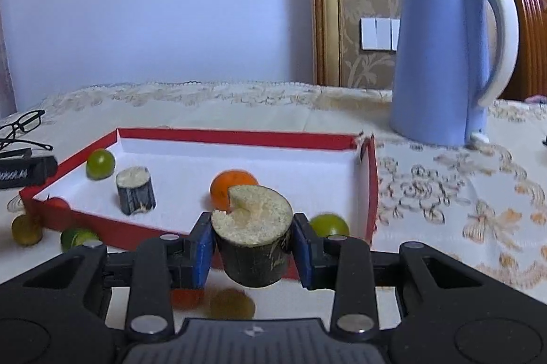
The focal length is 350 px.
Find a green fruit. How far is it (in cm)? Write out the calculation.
Location: (100, 165)
Endpoints: (100, 148), (100, 180)
Size in the image = 180 - 148 = 32 px
True size ~ 3.6 cm
Distance = focal length * true size / size in the image = 350 * 3.6 / 32 = 39.4 cm
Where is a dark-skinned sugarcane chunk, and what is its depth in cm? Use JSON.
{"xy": [253, 237], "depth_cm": 12.1}
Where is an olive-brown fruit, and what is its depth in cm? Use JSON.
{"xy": [27, 230], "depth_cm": 25.8}
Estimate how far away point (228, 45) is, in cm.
107.5
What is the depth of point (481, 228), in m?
0.249
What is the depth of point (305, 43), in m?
1.046
